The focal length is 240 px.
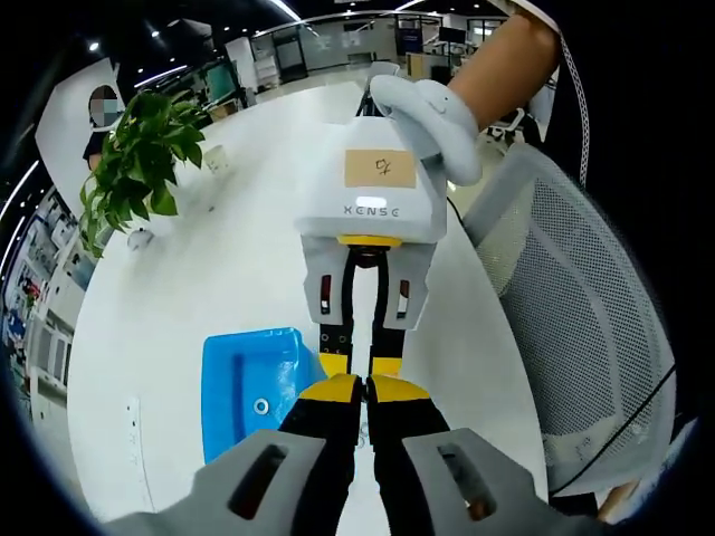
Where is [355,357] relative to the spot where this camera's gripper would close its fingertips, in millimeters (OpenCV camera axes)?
(-11, 39, 130)

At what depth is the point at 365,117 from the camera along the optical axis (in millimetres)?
82

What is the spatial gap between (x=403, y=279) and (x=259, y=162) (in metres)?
0.582

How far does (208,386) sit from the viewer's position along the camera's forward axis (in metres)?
0.188

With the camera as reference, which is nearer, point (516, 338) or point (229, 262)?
point (516, 338)

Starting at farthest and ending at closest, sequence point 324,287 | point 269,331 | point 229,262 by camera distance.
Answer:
point 229,262 → point 269,331 → point 324,287

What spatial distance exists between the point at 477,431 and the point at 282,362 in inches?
9.06

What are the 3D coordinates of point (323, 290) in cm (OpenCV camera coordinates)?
(-2.6, 1.5, 15.5)

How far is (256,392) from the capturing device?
226 mm

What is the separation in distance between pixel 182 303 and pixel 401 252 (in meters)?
0.375

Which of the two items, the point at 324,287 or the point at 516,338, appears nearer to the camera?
the point at 324,287

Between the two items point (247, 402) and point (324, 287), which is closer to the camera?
point (324, 287)

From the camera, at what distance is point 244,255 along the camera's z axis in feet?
1.164

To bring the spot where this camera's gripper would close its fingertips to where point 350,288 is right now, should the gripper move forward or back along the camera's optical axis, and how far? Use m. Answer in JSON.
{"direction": "forward", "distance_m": 0.049}

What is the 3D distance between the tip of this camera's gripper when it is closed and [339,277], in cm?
6.7

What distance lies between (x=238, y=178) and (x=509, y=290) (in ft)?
2.100

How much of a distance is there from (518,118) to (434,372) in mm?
2146

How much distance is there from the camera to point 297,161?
51.6 centimetres

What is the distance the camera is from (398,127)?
0.264ft

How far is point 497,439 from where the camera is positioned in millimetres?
168

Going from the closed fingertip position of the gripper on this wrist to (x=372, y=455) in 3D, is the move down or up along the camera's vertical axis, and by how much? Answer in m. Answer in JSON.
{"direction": "down", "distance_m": 0.127}

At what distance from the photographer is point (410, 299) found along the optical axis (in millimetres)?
153

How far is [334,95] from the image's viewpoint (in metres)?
0.932

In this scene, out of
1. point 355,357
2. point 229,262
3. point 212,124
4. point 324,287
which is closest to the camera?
point 324,287

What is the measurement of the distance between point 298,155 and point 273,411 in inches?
21.69

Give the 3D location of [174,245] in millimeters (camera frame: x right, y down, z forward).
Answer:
(-421, -53, 406)

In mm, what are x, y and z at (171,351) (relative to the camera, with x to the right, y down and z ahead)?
(-299, 130, 263)
